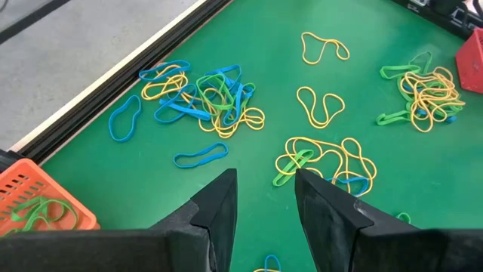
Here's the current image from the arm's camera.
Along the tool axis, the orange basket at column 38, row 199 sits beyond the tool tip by 6 inches.
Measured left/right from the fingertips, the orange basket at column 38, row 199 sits 10 inches left.
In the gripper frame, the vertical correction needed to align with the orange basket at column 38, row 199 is 4 inches down.
